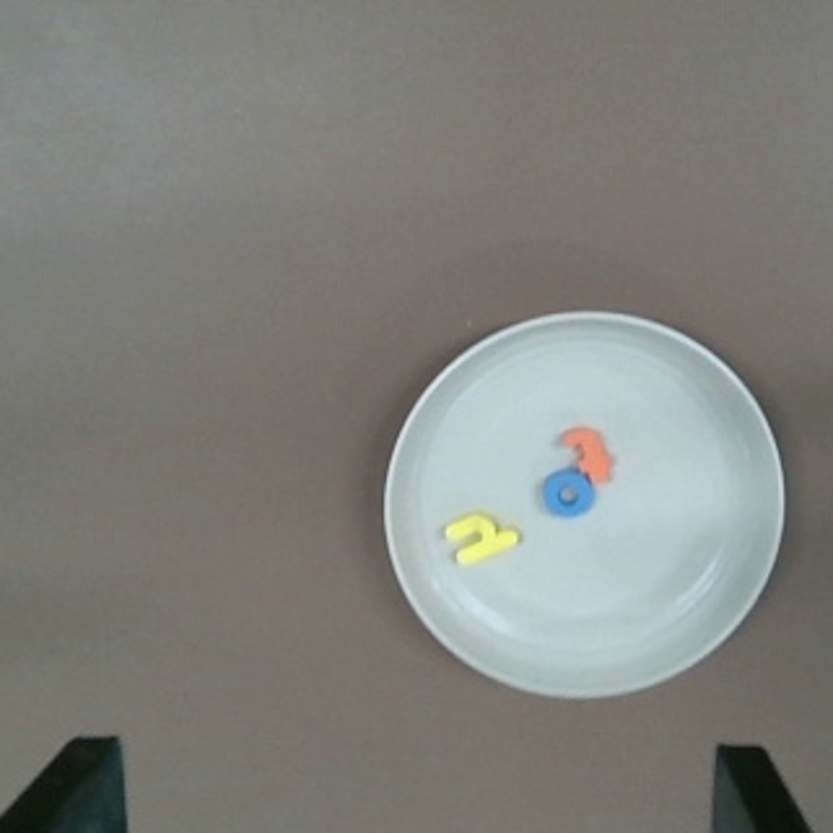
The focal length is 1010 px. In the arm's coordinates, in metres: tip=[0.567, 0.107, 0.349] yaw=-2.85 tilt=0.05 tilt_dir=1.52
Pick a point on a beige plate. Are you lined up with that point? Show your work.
Beige plate: at (670, 582)
Spot straight below the gripper: (478, 406)
Gap right in the picture ≈ 0.100 m
Gap up in the picture ≈ -0.096 m
Picture right, in the arm's axes = (cos(yaw), sin(yaw)) = (cos(-2.85), sin(-2.85)) = (-0.958, -0.287)
Picture up, in the arm's axes = (-sin(yaw), cos(yaw)) = (0.287, -0.958)
Move = gap right × picture right + gap up × picture up = 0.100 × (-0.958, -0.287) + (-0.096) × (0.287, -0.958) = (-0.123, 0.063) m
Target = tip + move = (0.567, 0.107) + (-0.123, 0.063) = (0.444, 0.170) m
Length of the move = √((-0.123)² + 0.063²) = 0.138 m
Lined up (within 0.02 m)? 0.138 ≥ 0.02, so no
